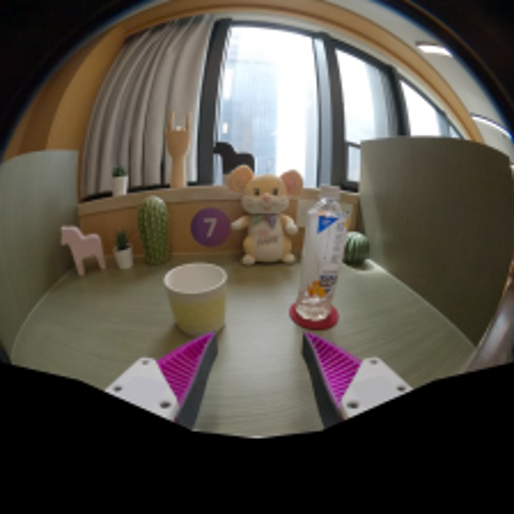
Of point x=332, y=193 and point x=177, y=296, point x=332, y=193 is higher.
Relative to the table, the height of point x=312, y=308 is 3.0cm.
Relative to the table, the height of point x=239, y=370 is 0.0cm.
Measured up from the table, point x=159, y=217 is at 13.3cm.
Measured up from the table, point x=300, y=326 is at 0.0cm.
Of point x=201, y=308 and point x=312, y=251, point x=201, y=308 is lower.
